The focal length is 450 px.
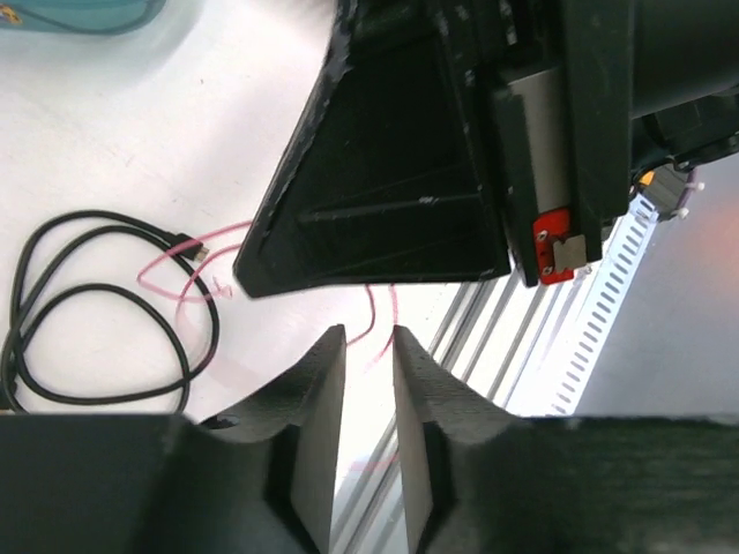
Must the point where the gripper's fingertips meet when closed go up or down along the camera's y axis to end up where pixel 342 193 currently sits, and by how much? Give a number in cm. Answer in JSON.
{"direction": "up", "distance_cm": 4.0}

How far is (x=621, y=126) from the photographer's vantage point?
0.08 metres

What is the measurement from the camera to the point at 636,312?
0.45 metres

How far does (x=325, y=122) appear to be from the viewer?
0.10 m

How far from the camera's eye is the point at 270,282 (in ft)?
0.45

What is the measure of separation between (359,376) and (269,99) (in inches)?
9.47

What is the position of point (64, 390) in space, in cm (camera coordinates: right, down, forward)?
(-22.1, 7.6, 32.1)

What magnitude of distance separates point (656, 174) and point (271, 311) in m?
0.41

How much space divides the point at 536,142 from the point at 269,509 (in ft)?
0.26

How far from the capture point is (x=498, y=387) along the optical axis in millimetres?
403

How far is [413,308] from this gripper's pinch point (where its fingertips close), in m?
0.24

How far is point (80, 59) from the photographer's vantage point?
1.114 ft

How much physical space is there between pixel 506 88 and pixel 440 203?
0.03m

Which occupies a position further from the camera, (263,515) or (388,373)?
(388,373)

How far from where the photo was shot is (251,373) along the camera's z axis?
0.35 metres

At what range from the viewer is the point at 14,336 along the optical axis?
307 mm

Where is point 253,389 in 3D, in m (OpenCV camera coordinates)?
(-0.024, 0.021, 0.092)

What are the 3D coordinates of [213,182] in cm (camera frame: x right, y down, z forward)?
(-12.6, -8.0, 35.7)

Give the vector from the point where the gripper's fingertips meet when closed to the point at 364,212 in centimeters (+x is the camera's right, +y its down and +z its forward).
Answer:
(0.0, -3.5, -3.3)

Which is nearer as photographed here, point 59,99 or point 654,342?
point 59,99

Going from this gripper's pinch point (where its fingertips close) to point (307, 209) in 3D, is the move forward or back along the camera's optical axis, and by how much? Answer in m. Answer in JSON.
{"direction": "back", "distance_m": 0.031}

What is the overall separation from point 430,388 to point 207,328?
28.7cm

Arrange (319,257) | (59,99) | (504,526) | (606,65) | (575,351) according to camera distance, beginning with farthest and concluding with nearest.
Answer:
(575,351)
(59,99)
(319,257)
(606,65)
(504,526)

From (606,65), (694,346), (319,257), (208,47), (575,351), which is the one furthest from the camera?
(694,346)

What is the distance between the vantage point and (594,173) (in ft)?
0.28

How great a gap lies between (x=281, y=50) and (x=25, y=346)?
300 mm
